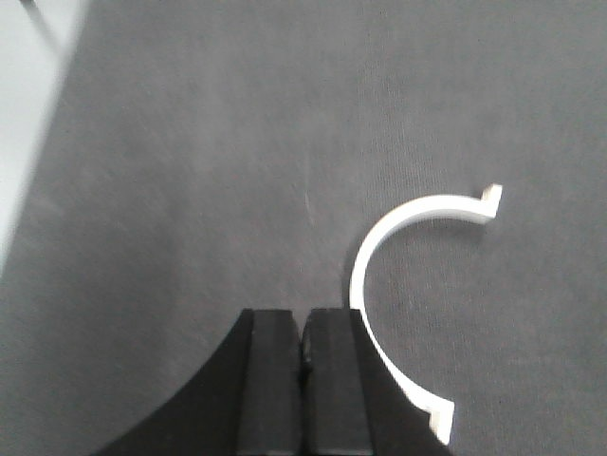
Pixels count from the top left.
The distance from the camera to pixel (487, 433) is 13 in.
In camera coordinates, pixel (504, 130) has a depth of 17 in.
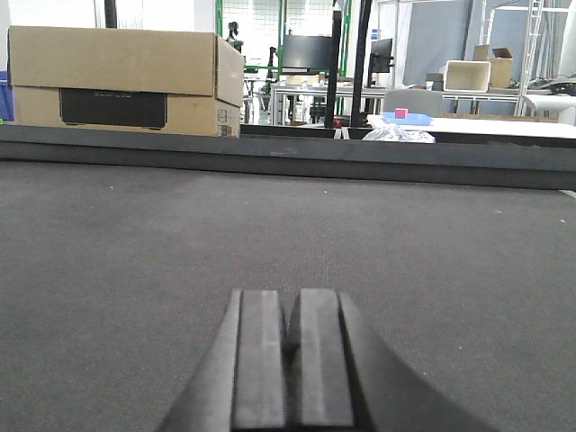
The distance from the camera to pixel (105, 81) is 38 in.
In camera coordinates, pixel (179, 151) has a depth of 38 in.
